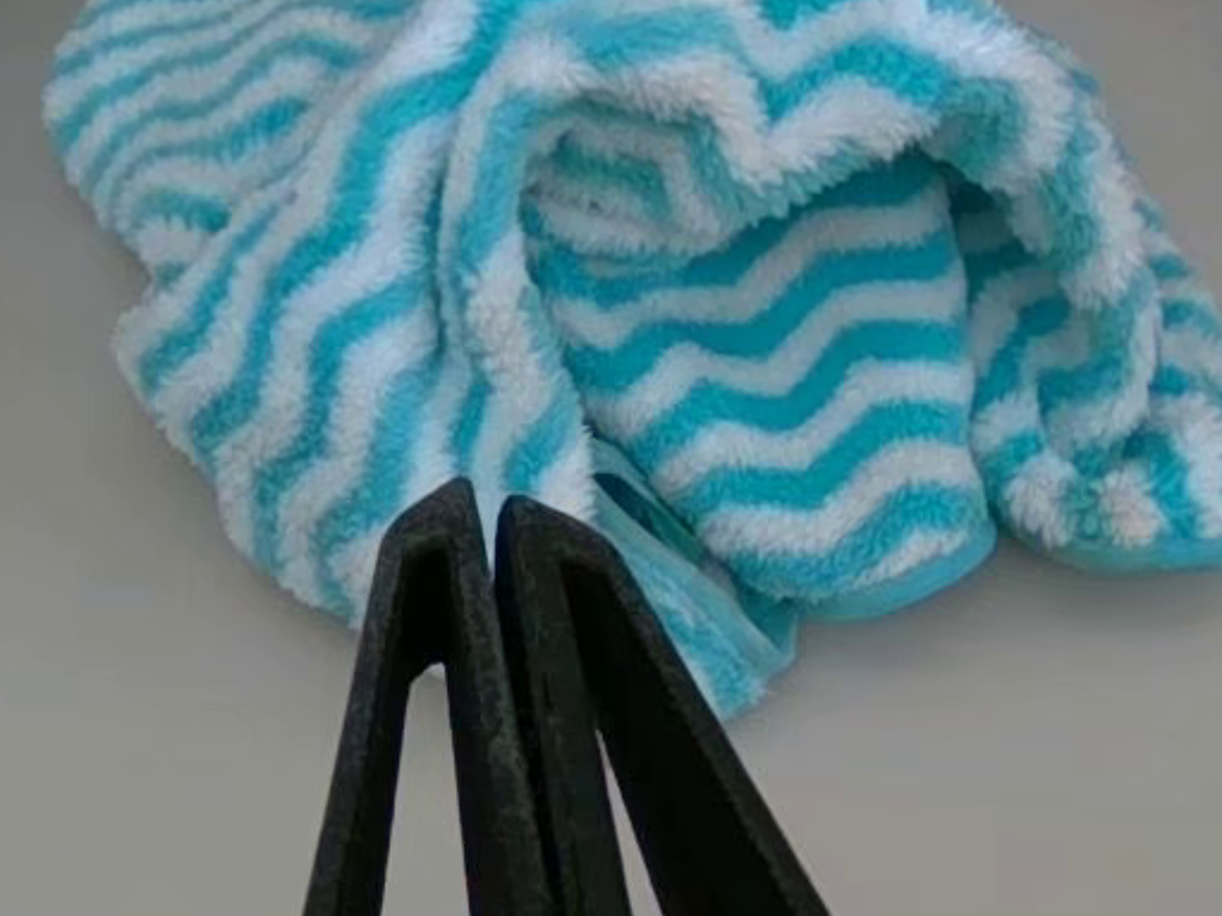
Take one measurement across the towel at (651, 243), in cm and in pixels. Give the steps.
Physical span ≈ 18.2 cm
Edges: (142, 399), (1100, 106)
Apparent span = √((1100 − 142)² + (399 − 106)²) = 1002 px
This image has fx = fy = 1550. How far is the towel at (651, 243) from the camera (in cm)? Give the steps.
Distance = focal length × physical span / apparent span = 1550 × 18.2 / 1002 = 28.2 cm
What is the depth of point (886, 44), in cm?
24.7
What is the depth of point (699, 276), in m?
0.294
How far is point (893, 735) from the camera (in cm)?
30.2
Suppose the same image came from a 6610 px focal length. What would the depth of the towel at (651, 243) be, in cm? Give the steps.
Distance = focal length × physical span / apparent span = 6610 × 18.2 / 1002 = 120.1 cm
